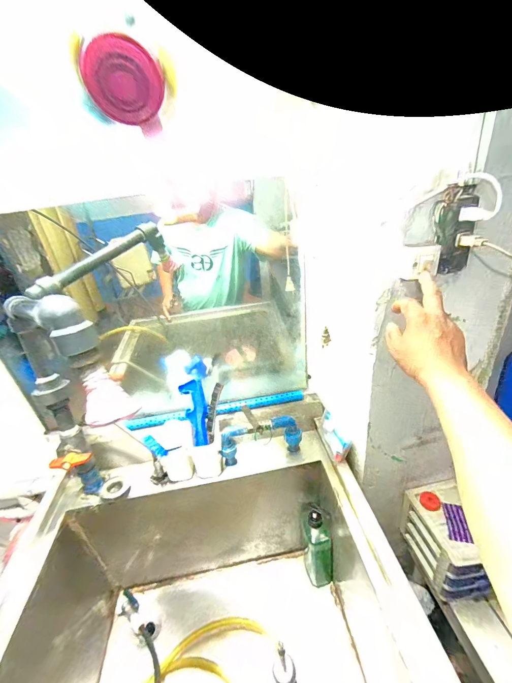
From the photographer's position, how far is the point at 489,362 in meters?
0.564

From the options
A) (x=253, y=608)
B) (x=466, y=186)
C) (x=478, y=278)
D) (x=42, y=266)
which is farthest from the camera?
(x=42, y=266)

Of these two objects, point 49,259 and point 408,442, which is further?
point 49,259

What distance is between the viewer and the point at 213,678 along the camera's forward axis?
0.690 metres

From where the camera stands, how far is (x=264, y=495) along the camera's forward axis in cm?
105.1

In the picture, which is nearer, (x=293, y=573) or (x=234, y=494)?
(x=293, y=573)

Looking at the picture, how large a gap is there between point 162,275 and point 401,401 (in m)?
1.192

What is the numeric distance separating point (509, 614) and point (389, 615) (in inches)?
13.08

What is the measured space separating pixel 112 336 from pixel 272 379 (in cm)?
77.4

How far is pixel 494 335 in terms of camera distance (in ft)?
1.765

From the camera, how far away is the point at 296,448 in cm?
77.0

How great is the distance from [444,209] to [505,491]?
0.353 m

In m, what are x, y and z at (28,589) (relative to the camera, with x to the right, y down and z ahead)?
(-0.415, 0.451, 0.544)

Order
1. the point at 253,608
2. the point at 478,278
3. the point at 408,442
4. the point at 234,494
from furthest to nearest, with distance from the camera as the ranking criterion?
the point at 234,494 → the point at 253,608 → the point at 408,442 → the point at 478,278

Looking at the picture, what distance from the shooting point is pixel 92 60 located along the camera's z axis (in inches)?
10.73

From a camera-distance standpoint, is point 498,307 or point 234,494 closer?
point 498,307

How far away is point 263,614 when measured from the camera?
79.7cm

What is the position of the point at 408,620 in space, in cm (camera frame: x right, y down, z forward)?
(22.9, 41.8, 44.8)

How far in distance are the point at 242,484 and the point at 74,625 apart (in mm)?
555

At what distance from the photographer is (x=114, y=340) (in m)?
1.249

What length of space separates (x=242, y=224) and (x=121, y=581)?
1331mm

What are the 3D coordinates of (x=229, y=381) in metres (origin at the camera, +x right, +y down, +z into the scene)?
(-0.083, 0.124, 0.933)

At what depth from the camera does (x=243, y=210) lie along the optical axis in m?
1.287
